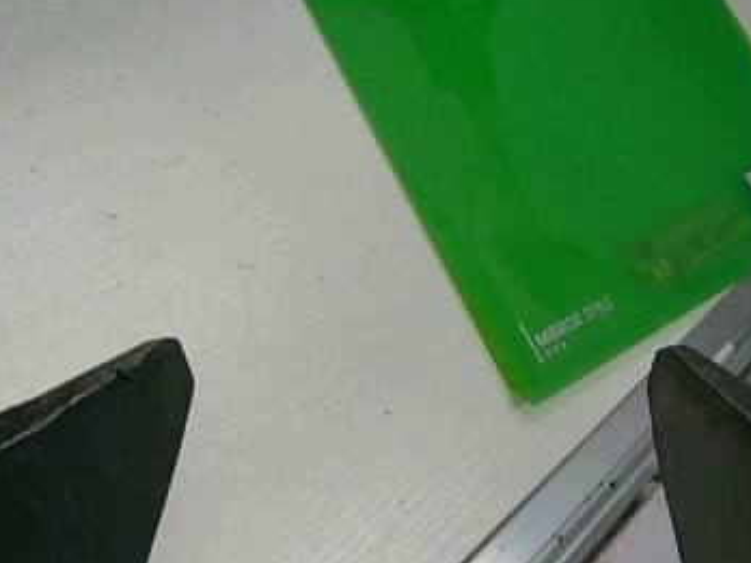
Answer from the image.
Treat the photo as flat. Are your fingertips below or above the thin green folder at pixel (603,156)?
below

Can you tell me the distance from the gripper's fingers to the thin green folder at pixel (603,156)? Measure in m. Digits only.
0.351

